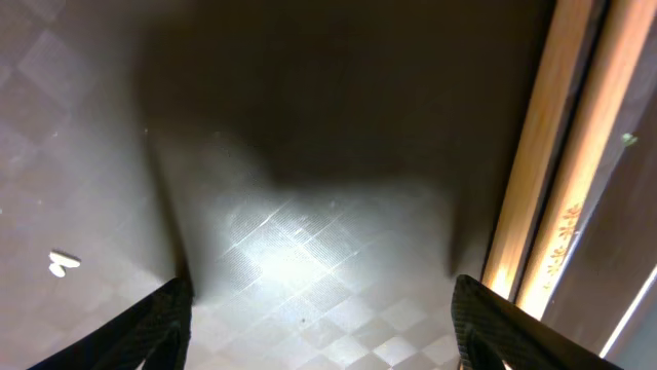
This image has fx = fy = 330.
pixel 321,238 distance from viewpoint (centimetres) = 9.3
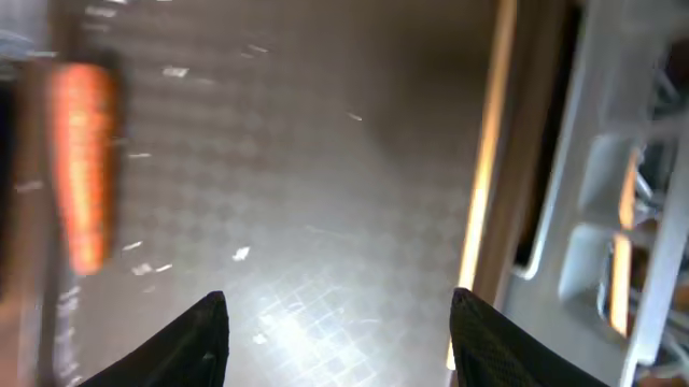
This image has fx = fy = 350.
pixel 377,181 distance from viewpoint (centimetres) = 21.5
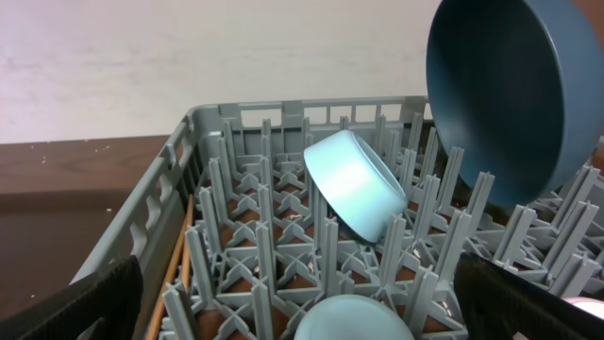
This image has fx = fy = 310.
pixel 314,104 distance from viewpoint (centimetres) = 46.2
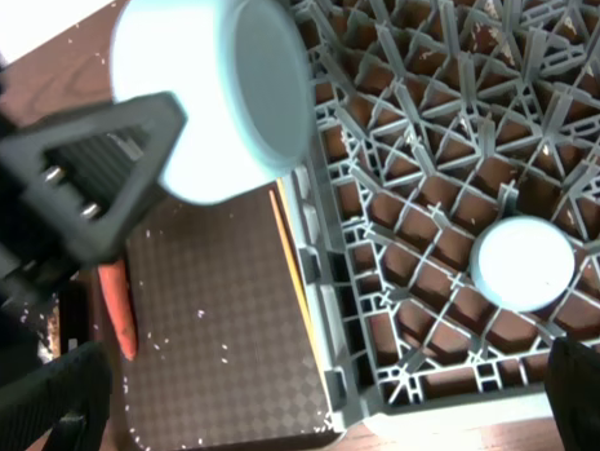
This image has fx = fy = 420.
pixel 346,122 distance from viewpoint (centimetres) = 37.0
